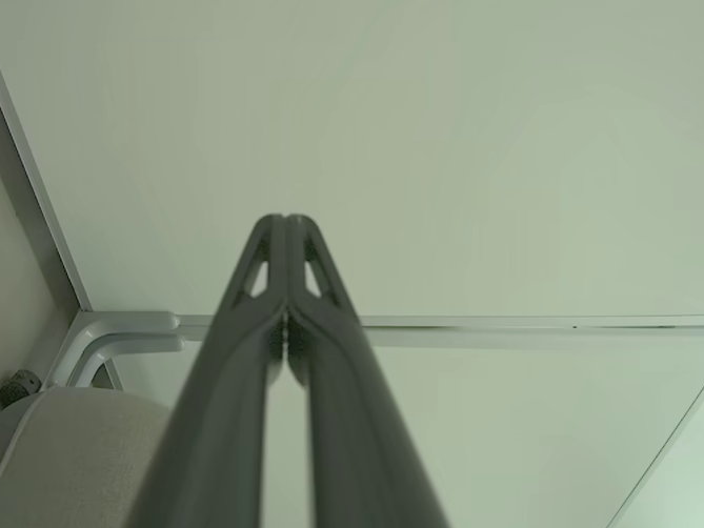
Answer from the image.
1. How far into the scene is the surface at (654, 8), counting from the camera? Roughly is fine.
59 centimeters.
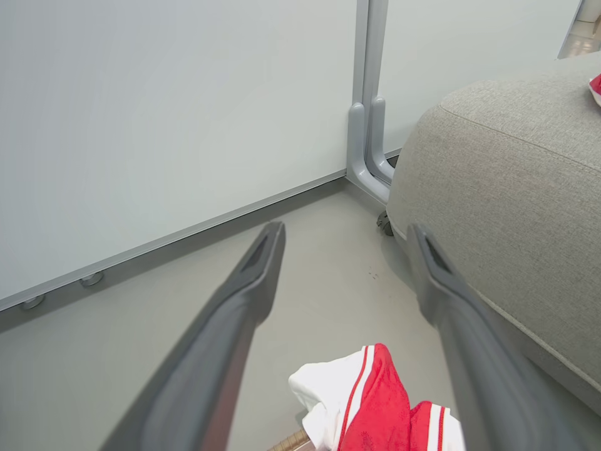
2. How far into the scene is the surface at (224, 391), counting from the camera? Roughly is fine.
6 centimeters.
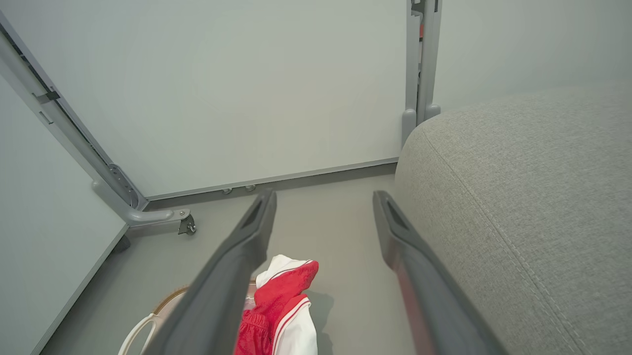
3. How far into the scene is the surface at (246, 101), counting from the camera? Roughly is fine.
67 centimeters.
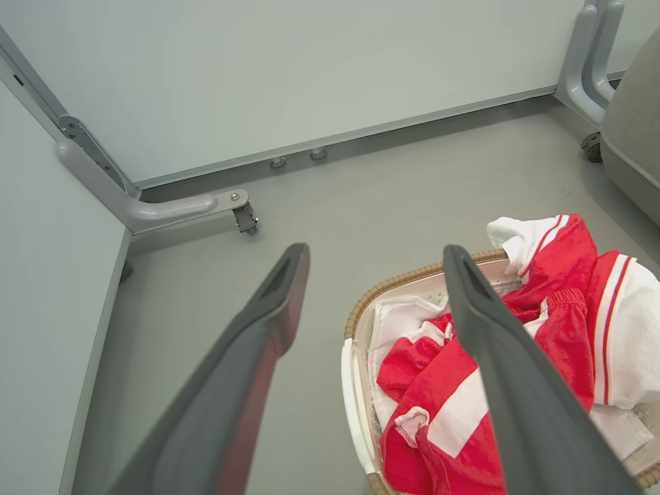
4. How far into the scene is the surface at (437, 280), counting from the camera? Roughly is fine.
38 centimeters.
